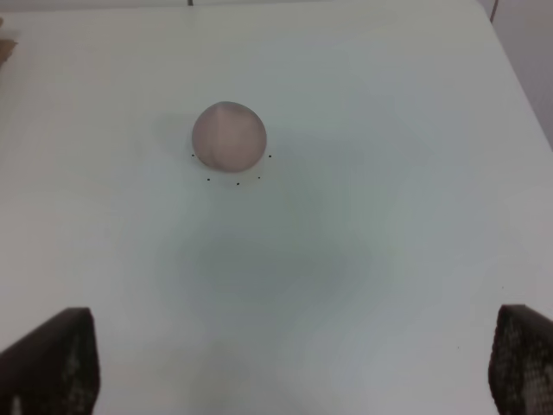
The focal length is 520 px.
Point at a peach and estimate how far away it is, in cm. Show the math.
Pixel: (228, 135)
Edge pixels: (193, 128), (266, 146)
Apparent span = sqrt((266 - 193)^2 + (146 - 128)^2) = 75 px
Actual span ≈ 6.6 cm
Depth = focal length * actual span / apparent span = 520 * 6.6 / 75 = 45.8 cm
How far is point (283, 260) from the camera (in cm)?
41.2
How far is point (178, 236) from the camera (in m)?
0.427
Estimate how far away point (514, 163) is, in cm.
48.2
